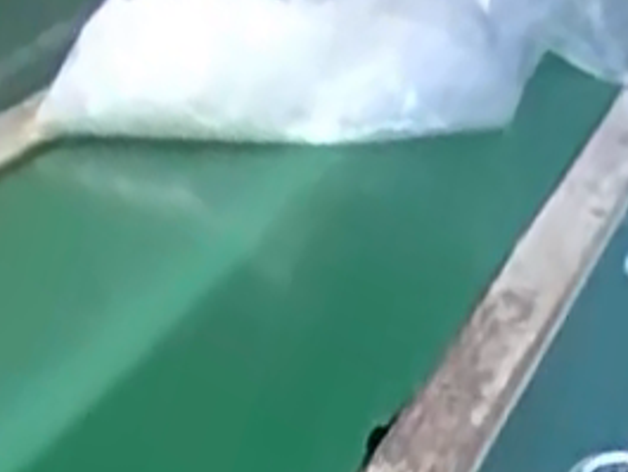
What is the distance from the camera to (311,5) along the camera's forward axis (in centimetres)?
99.5

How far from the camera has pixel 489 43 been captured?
0.99m

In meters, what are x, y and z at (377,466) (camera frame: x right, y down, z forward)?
(0.027, 0.098, 0.641)

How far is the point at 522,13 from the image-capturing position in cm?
97.5

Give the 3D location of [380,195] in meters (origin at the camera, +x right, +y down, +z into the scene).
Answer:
(0.044, -0.026, 0.981)

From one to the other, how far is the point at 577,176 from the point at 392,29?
0.17 meters

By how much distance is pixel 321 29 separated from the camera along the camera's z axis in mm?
979

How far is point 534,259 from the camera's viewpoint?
80.3 centimetres

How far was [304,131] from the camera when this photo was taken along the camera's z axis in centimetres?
94.6

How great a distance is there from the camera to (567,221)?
33.45 inches

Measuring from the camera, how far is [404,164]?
969mm

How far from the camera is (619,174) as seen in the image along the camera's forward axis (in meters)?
0.90

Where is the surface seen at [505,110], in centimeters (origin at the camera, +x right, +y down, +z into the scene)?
(12.3, -8.1, 95.6)
